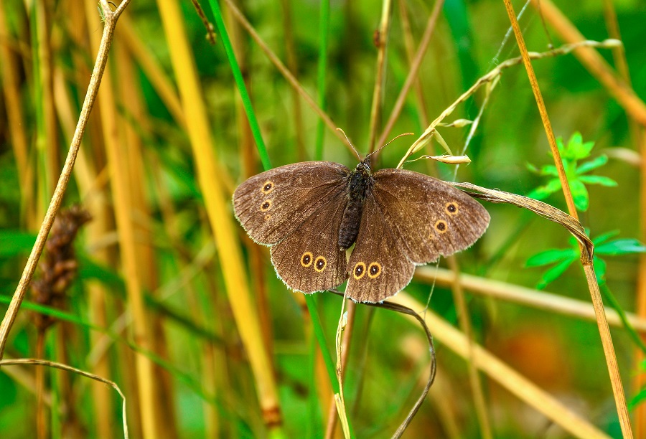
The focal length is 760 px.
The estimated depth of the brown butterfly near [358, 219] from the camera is 5.4 inches.
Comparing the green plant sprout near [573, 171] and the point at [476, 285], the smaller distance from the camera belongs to the green plant sprout near [573, 171].
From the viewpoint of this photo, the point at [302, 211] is 5.5 inches away.
